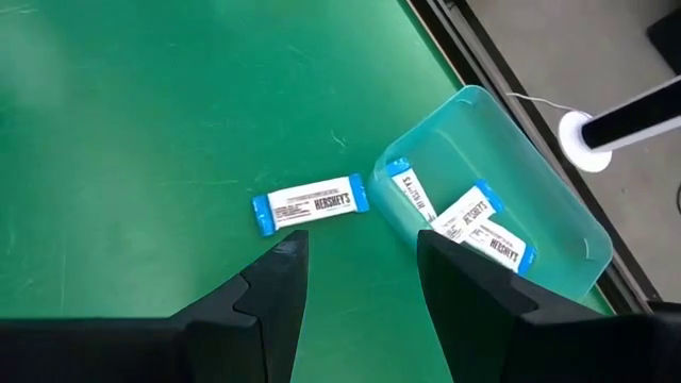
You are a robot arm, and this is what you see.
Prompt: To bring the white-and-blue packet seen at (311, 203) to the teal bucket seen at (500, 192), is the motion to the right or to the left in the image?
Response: right

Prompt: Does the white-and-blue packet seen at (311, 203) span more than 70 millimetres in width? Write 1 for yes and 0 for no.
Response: 0

